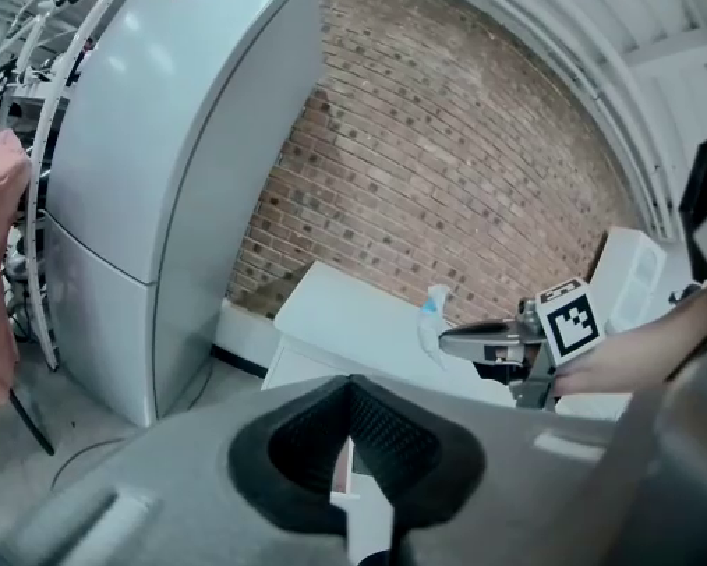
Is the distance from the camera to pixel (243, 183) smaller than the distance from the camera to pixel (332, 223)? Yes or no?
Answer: yes
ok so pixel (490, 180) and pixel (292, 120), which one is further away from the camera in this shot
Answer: pixel (490, 180)
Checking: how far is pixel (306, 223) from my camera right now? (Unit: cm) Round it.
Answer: 89
